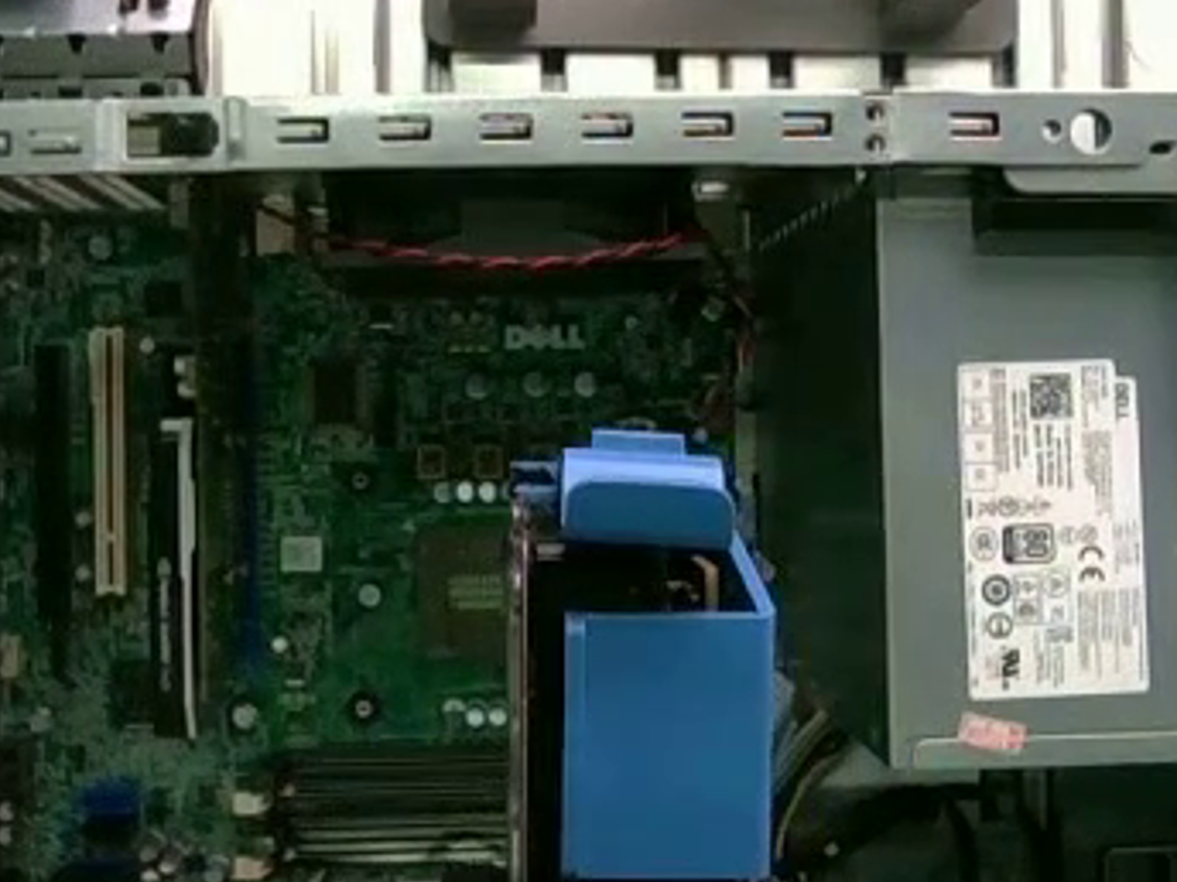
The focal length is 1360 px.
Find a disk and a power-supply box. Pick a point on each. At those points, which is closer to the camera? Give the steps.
Disk: at (658, 695), depth ≈ 12.6 cm
Power-supply box: at (1035, 487), depth ≈ 31.2 cm
Depths: 12.6 < 31.2
Closer to the camera: disk
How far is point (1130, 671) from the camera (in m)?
0.311
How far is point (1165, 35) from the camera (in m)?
0.478
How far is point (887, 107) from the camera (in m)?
0.298
